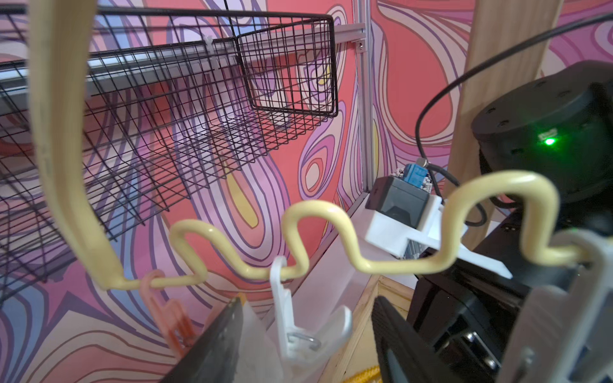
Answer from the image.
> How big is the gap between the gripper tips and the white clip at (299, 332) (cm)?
About 1.1 cm straight-line.
